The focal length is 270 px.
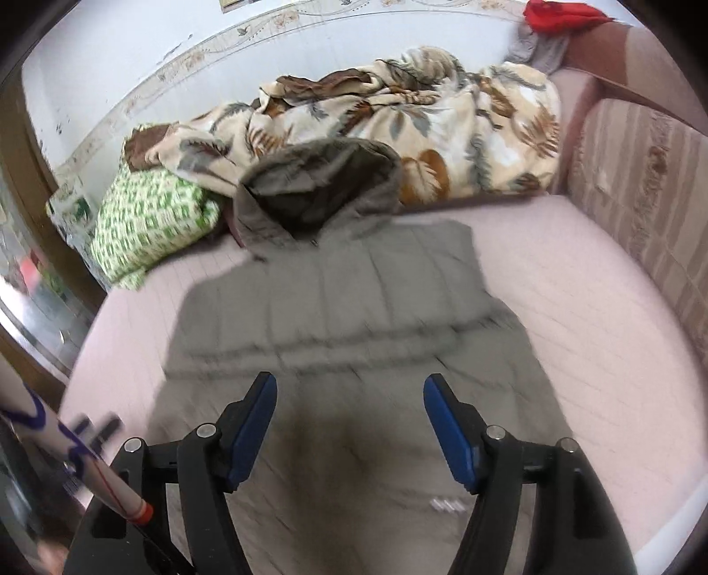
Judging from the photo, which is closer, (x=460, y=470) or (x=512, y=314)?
(x=460, y=470)

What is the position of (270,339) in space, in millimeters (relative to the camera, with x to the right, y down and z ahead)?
(-94, 41, 312)

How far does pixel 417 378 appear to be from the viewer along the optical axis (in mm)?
276

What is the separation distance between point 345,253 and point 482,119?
0.44 m

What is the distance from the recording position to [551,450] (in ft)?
0.20

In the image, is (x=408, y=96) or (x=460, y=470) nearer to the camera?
(x=460, y=470)

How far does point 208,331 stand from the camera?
1.069ft

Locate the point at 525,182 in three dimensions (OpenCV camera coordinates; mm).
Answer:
(367, -255, 438)

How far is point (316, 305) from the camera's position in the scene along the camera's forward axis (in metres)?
0.32

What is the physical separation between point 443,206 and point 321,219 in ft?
0.84

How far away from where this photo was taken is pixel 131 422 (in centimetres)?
32.4

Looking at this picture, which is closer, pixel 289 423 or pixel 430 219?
pixel 289 423

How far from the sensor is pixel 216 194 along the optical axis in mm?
519

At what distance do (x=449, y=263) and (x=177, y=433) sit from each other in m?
0.41

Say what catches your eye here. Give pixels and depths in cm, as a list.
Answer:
- jacket [354, 301]: 31.5 cm

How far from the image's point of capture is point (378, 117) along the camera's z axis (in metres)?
0.47

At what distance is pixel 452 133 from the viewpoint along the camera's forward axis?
439 millimetres

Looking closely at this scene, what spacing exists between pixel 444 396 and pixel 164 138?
32.02 inches
